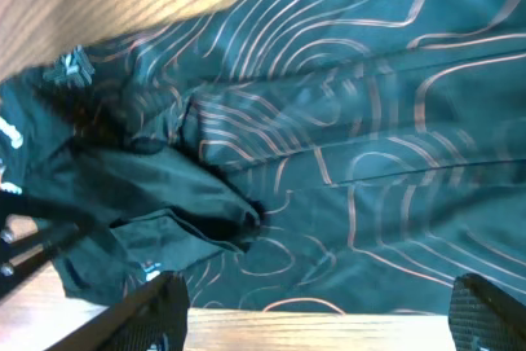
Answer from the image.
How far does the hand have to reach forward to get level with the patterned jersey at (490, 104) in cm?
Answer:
about 13.3 centimetres
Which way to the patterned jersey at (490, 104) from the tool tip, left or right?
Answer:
right
